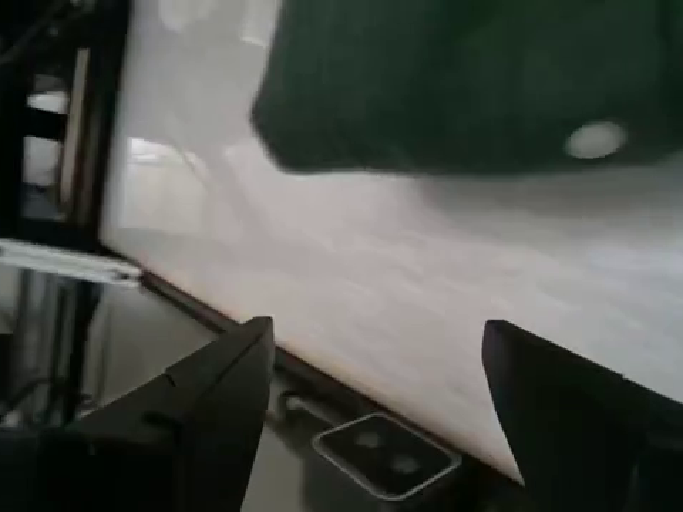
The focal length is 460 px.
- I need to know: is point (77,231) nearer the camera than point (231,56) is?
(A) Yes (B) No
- B
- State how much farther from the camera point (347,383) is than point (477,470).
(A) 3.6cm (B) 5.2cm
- B
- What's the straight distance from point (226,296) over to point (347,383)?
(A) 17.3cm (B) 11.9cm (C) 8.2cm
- B
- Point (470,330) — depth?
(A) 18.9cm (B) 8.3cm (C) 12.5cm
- A
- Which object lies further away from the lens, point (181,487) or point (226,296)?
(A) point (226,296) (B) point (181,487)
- A
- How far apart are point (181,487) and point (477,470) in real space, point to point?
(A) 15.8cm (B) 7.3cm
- A
